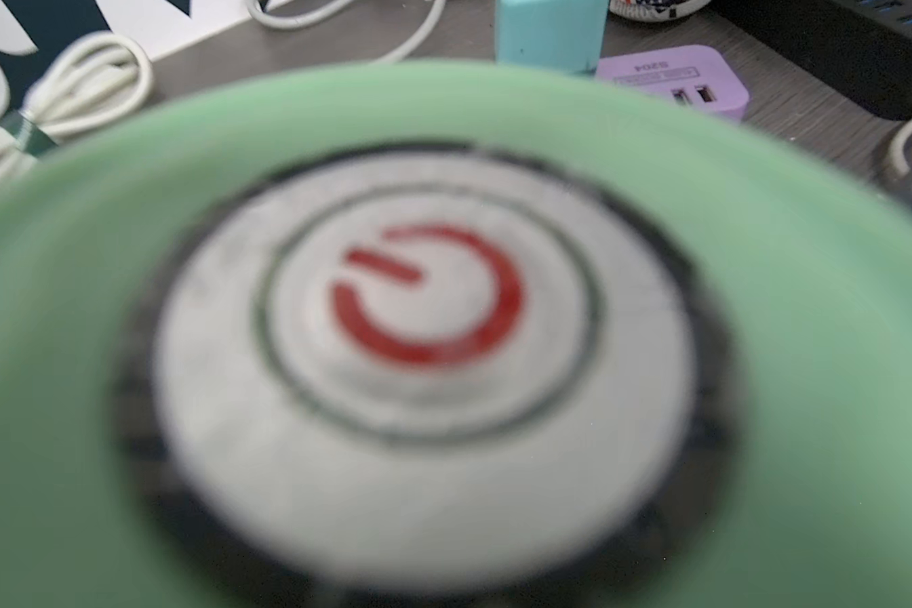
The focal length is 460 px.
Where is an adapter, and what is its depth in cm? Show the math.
Position in the image: (552, 15)
Edges: (496, 8), (607, 12)
Size in pixels = √((607 − 496)² + (12 − 8)²) = 111 px
Real size ≈ 4.3 cm
Distance = focal length × real size / size in pixels = 460 × 4.3 / 111 = 17.8 cm
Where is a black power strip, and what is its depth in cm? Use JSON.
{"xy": [859, 26], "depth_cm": 20.1}
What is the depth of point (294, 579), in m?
0.075
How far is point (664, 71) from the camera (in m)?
0.198
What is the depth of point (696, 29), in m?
0.268
